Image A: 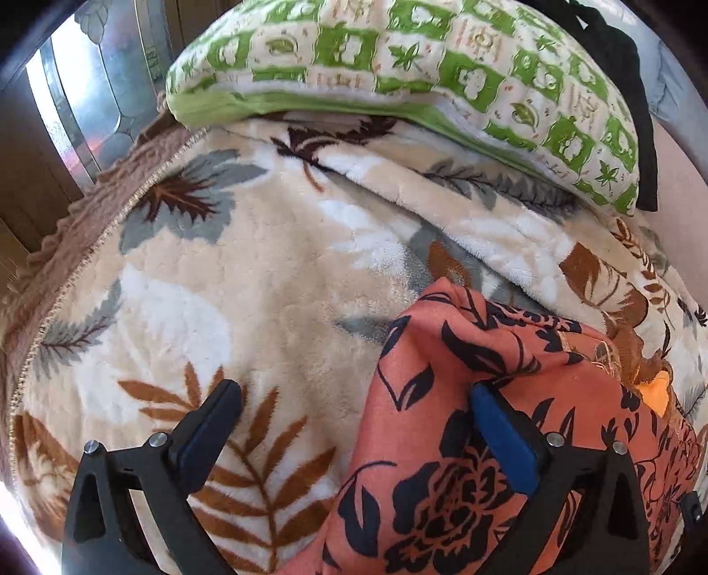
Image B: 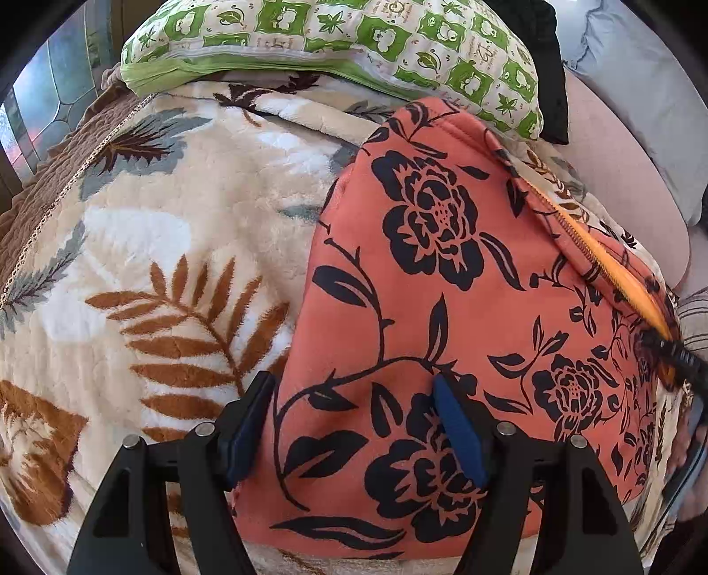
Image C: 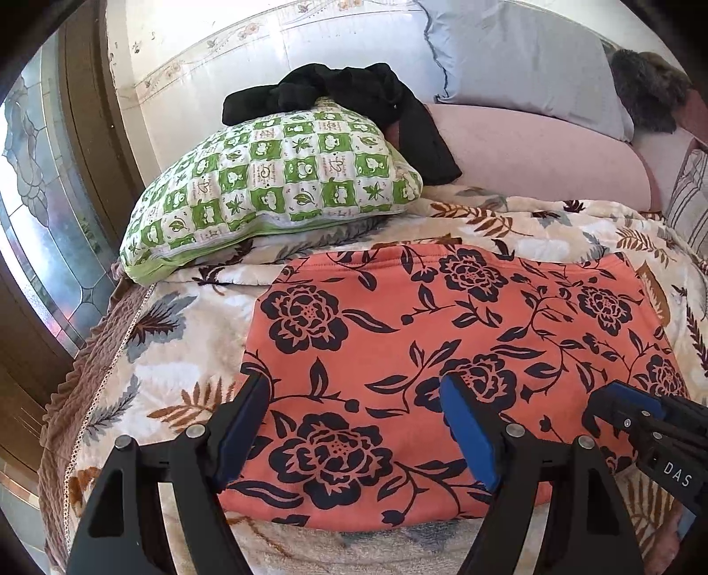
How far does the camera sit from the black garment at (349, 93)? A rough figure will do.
I'd estimate 39 centimeters.

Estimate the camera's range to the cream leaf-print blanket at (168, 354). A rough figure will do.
Looks like 28 centimeters.

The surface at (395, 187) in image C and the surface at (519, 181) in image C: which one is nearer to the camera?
The surface at (395, 187) in image C is the nearer one.

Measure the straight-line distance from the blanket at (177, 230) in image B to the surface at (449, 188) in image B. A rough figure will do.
Best guess: 17 centimeters.

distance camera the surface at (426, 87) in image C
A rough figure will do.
Depth: 51 centimeters.

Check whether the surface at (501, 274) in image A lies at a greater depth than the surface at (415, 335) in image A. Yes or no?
yes

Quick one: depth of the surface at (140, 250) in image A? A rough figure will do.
Approximately 16 centimeters.

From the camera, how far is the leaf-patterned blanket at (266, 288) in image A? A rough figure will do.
15 centimeters or so.

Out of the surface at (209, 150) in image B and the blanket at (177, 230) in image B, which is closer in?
The blanket at (177, 230) in image B is nearer the lens.

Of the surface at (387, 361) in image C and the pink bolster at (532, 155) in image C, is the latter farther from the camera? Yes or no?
yes

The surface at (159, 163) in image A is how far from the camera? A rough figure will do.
Approximately 21 centimeters.

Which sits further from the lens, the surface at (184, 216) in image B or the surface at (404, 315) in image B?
The surface at (184, 216) in image B is further away.

